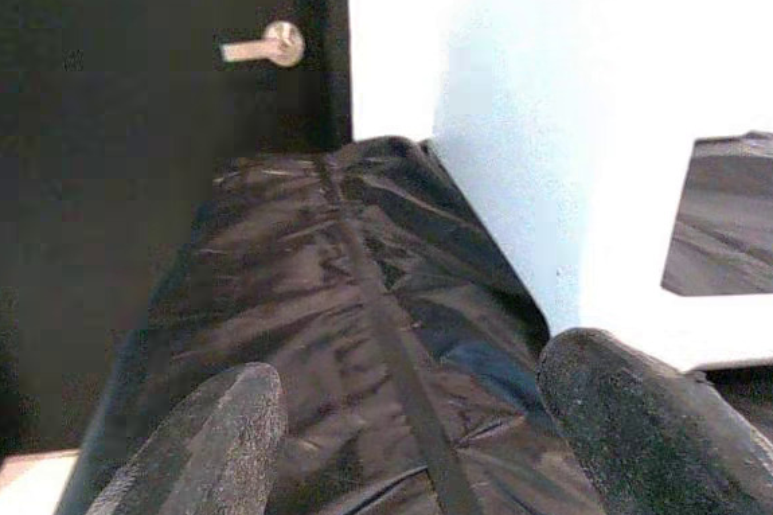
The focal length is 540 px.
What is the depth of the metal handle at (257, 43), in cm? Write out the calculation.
True size ≈ 12.0 cm
Edges: (226, 43), (304, 43)
Size in pixels = 304 - 226 = 78 px
Distance from the camera = focal length × true size / size in pixels = 540 × 12.0 / 78 = 83.1 cm
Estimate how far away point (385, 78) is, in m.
0.844
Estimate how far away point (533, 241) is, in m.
0.332
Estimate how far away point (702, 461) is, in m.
0.065
